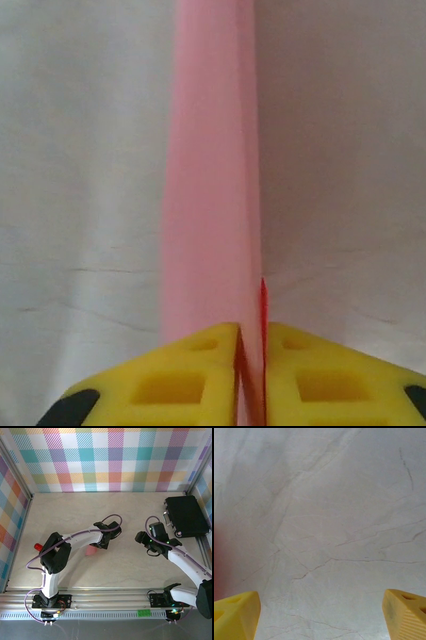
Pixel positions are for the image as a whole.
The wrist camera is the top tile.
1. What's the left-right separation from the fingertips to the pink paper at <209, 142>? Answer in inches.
Roughly 0.5 in left for the pink paper at <209, 142>.
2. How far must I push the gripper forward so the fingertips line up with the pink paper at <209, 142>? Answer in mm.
72 mm from the fingertips.
